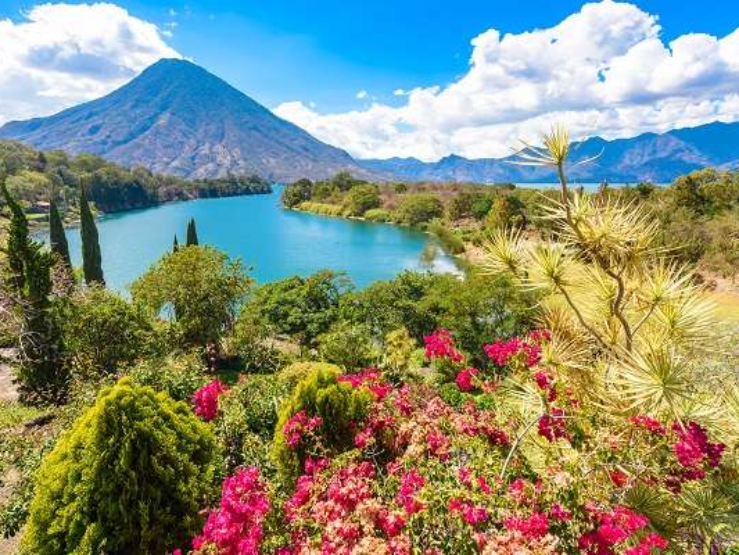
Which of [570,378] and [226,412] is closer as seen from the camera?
[570,378]

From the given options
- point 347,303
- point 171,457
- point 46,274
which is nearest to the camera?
point 171,457

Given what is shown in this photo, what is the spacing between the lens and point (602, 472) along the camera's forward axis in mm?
3991

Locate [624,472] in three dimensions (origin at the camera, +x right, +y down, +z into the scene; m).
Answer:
(2.04, 1.56, 3.87)

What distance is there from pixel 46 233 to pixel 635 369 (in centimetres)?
5182

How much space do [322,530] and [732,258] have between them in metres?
37.3

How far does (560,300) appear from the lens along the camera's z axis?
475cm

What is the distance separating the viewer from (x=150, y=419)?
502cm

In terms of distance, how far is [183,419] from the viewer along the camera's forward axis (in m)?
5.66

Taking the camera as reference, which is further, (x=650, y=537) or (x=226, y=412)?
(x=226, y=412)

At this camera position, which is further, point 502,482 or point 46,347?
point 46,347

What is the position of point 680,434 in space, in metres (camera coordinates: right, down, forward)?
(2.32, 1.18, 3.63)

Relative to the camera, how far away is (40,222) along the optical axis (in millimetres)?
49767

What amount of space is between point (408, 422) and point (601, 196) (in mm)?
2805

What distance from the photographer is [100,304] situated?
1329cm

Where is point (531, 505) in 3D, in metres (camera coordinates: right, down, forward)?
(1.12, 1.58, 3.31)

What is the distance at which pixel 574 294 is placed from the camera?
4.18m

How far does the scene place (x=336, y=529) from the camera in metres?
2.94

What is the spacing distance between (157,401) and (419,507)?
11.7 ft

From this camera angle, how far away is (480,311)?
20101 millimetres

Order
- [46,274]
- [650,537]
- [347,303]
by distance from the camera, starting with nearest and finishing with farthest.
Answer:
[650,537], [46,274], [347,303]

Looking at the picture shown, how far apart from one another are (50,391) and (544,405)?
12.3 meters

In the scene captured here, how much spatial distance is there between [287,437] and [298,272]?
33.7 m
